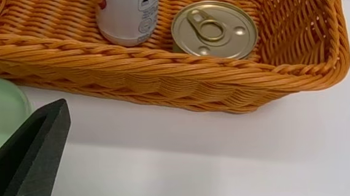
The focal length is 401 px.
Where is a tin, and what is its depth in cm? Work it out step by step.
Position in the image: (214, 29)
Edges: (171, 25), (258, 33)
Apparent span = sqrt((258 - 171)^2 + (33 - 25)^2) = 87 px
Real span: about 6.8 cm
Distance from the camera = focal length * real span / apparent span = 401 * 6.8 / 87 = 31.3 cm
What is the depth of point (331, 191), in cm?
31.4
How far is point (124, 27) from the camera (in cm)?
31.6
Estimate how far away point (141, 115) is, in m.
0.329
